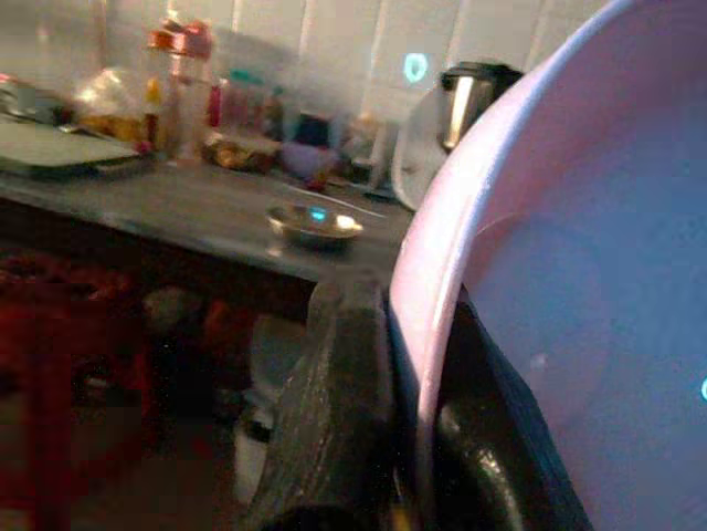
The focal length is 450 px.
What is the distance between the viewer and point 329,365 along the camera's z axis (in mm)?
60

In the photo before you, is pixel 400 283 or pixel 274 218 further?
pixel 274 218

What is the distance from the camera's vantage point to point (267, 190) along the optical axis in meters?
0.830

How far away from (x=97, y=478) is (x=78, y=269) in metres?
0.415

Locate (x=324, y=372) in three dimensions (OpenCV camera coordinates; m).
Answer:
(-0.004, 0.015, 0.059)

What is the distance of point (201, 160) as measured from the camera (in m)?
0.942

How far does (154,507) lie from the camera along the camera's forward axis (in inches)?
34.88

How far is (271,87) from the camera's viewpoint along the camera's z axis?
3.426ft

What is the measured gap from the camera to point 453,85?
75.3cm

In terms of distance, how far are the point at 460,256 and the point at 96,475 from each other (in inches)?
41.50

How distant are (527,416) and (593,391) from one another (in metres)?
0.091

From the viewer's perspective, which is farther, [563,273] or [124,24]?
[124,24]

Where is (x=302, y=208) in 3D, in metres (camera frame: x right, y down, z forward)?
(-0.074, -0.070, 0.663)

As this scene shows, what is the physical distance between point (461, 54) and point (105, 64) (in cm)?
82.2

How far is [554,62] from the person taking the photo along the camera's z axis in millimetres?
63

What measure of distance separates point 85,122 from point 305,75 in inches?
18.41

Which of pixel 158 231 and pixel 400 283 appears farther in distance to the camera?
pixel 158 231

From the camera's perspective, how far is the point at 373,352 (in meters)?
0.063

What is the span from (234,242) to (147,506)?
67.2 cm

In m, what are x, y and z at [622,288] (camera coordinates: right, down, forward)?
(0.079, 0.009, 0.129)

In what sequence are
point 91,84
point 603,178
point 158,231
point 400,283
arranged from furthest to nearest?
point 91,84 > point 158,231 > point 603,178 > point 400,283

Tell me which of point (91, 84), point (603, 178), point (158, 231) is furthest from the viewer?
point (91, 84)

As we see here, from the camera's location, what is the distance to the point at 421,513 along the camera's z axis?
61 millimetres
